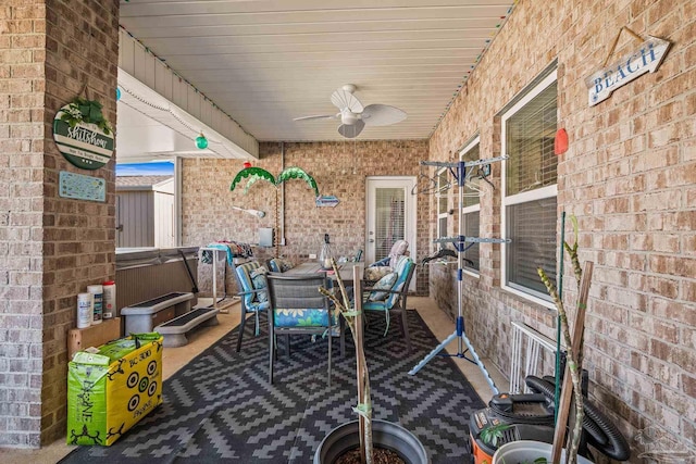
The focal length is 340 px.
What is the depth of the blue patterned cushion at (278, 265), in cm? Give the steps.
Endpoints: (267, 264), (292, 266)
Actual span: about 31.1 cm
Span in the image = sqrt((292 - 267)^2 + (266 - 264)^2) = 25 px
Depth = focal length * actual span / span in the image = 340 * 31.1 / 25 = 423.0 cm
